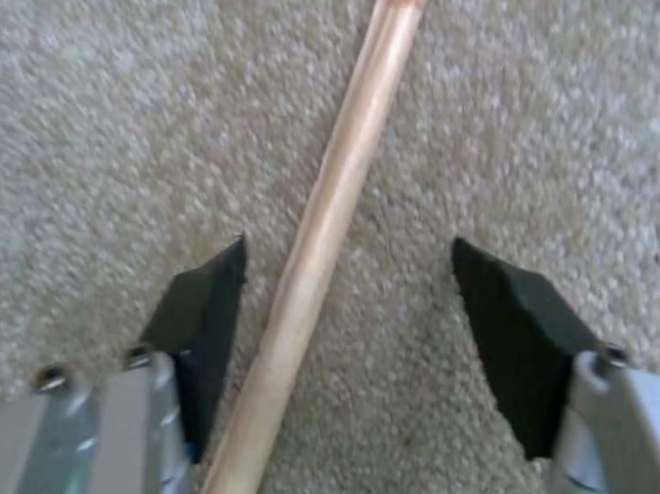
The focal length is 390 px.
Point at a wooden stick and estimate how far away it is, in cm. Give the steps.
Position in the image: (242, 457)
Edges: (294, 244), (336, 259)
Apparent span = sqrt((336 - 294)^2 + (259 - 244)^2) = 45 px
True span: about 1.5 cm
Depth = focal length * true span / apparent span = 390 * 1.5 / 45 = 13.0 cm
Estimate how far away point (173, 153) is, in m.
0.153
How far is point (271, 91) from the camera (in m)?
0.152
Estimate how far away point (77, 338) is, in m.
0.146
